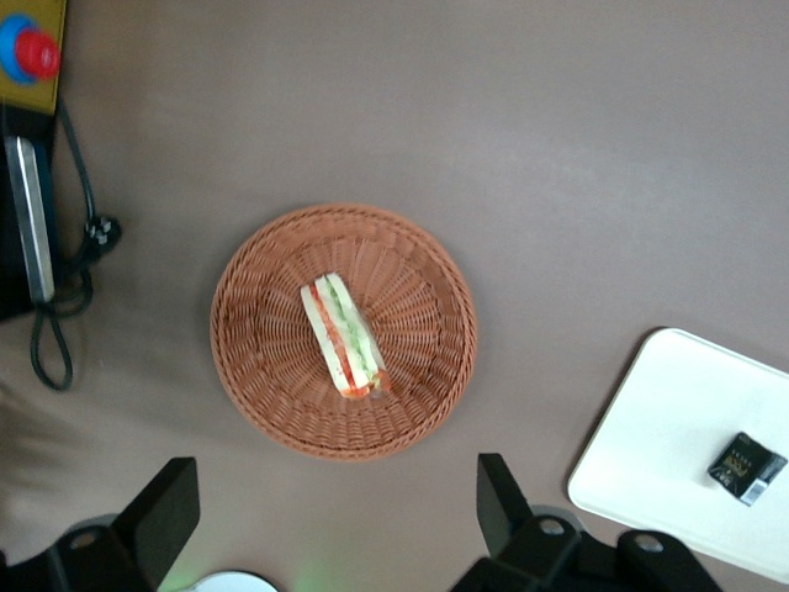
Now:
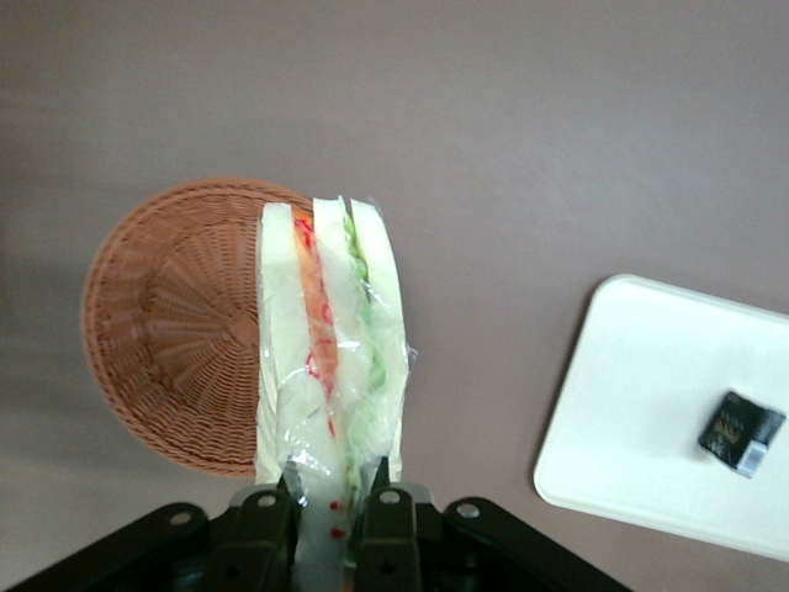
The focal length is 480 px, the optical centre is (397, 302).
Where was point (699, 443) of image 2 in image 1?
[709, 472]
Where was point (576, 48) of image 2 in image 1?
[668, 131]
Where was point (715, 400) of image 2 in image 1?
[727, 438]
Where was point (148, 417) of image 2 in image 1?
[254, 399]
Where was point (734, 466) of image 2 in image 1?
[737, 496]
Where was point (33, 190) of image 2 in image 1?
[172, 185]
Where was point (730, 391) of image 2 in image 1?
[741, 433]
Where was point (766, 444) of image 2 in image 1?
[767, 481]
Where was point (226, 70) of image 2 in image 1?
[363, 105]
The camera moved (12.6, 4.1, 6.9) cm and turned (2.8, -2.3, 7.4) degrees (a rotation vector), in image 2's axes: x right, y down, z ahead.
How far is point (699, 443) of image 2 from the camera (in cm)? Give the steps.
Same point in image 1: (709, 472)
Lens distortion: small
Without the rotation = (709, 472) rotated by (-2.8, 2.3, -7.4) degrees = (765, 459)
Shift in x = 765 - 699 = 66 px
Pixels from centre = 765 - 397 = 368 px
Depth = (focal length × move right - pixels from centre × move ahead) / shift = (480 × 12.6 - 368 × 6.9) / 66 = (6048 - 2539.2) / 66 = 3508.8 / 66 = 53.2 cm
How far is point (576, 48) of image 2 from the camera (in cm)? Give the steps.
Same point in image 1: (668, 131)
Lens distortion: small
Without the rotation = (668, 131) rotated by (-2.8, 2.3, -7.4) degrees = (666, 119)
Shift in x = 666 - 576 = 90 px
Pixels from centre = 666 - 397 = 269 px
Depth = (focal length × move right - pixels from centre × move ahead) / shift = (480 × 12.6 - 269 × 6.9) / 90 = (6048 - 1856.1) / 90 = 4191.9 / 90 = 46.6 cm
